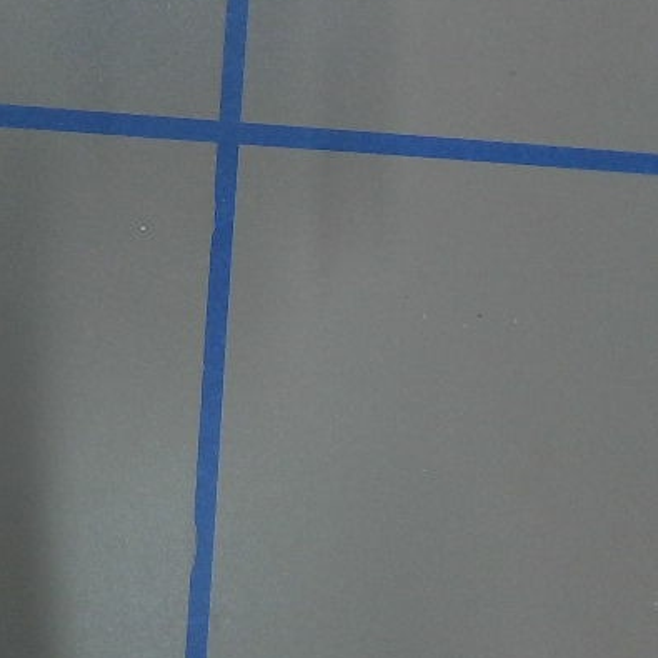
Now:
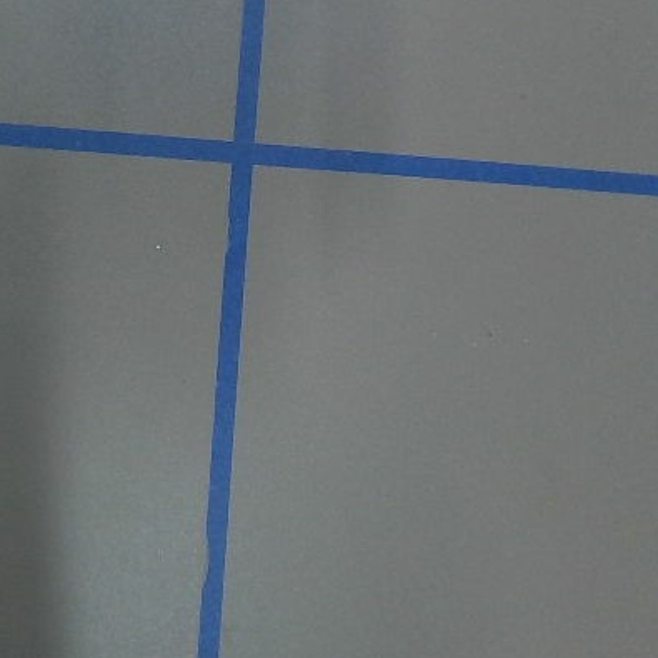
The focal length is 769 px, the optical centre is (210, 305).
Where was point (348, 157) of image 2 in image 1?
[336, 136]
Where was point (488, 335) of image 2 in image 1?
[479, 317]
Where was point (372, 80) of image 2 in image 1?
[360, 58]
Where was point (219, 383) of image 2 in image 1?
[205, 367]
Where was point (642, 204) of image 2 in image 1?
[635, 182]
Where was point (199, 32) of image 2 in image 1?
[183, 9]
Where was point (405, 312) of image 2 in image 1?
[395, 293]
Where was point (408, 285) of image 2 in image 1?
[398, 266]
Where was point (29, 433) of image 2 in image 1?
[13, 419]
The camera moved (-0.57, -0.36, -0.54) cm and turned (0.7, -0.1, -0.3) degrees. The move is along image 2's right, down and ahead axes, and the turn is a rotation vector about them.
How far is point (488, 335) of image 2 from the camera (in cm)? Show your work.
Match in image 1: (479, 317)
Lens distortion: small
Corrected for the turn = (479, 317) rotated by (-0.7, 0.1, 0.3) degrees = (480, 328)
Parallax in x = 480 − 488 = -8 px, too small to triangulate
Depth by eye ≈ 36.4 cm
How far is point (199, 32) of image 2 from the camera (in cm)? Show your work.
Match in image 1: (183, 9)
Lens distortion: small
Corrected for the turn = (183, 9) rotated by (-0.7, 0.1, 0.3) degrees = (186, 20)
Parallax in x = 186 − 199 = -13 px
Pixels from centre = 186 − 210 = -24 px
Depth = (focal length × move right − pixels from centre × move ahead) ÷ parallax = (769 × (-0.57) − (-24) × (-0.54)) ÷ (-13) = (-438.33 − 12.96) ÷ (-13) = -451.29 ÷ (-13) = 34.7 cm
